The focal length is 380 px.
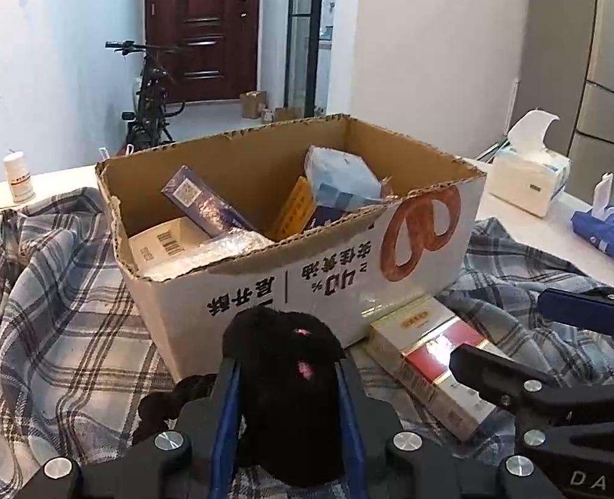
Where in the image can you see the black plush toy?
(288, 398)

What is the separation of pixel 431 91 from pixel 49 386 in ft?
5.86

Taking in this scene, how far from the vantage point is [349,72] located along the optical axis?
1494 millimetres

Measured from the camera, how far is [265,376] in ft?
0.34

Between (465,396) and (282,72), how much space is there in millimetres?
3291

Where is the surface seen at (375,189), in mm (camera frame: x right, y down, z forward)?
(42, -37, 225)

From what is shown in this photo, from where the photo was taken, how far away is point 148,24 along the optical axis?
3.16 meters

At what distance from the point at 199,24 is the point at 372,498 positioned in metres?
4.19

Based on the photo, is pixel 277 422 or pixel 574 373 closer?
pixel 277 422

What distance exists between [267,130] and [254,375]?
20.0 cm

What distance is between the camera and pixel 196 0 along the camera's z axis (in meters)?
3.15

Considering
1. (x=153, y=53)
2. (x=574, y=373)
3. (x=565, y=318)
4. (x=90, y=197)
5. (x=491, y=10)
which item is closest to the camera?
(x=565, y=318)

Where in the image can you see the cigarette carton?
(423, 361)

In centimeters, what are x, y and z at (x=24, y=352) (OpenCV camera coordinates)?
(-16.0, 5.6, 16.3)

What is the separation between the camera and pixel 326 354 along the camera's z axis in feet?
0.38

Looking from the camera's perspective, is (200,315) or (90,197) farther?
(90,197)

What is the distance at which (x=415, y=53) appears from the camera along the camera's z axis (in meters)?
1.46

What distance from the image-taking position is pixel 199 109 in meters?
3.59

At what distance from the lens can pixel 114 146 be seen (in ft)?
7.27

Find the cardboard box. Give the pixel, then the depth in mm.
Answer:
(307, 281), 169 mm
